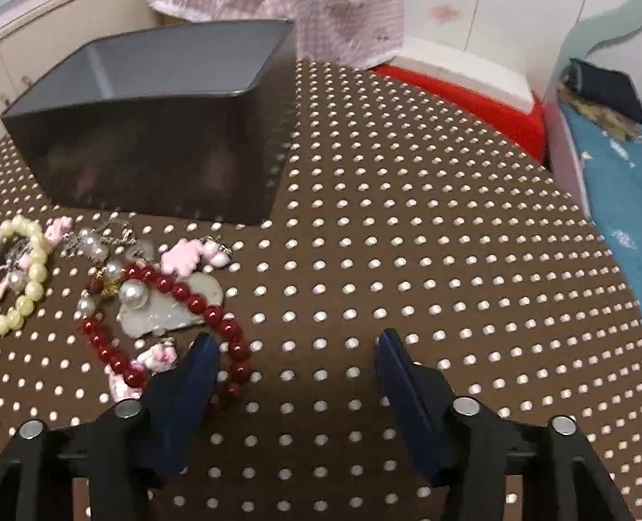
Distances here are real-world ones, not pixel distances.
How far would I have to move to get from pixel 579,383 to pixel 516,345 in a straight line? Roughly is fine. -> Straight-line distance, pixel 579,383 to pixel 516,345: 42 mm.
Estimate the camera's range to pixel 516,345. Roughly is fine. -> Measured from the camera, pixel 516,345 is 131 mm away.
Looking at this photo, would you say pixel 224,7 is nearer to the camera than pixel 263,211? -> no
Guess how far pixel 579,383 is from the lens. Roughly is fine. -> Relative to the camera, pixel 579,383 sits at a depth of 120 mm.
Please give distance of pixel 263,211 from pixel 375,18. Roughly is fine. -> Measured in 3D, the distance from pixel 263,211 to pixel 375,18 is 1114 mm.
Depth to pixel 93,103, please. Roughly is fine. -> From the viewpoint of this photo, pixel 93,103 is 105 mm away.
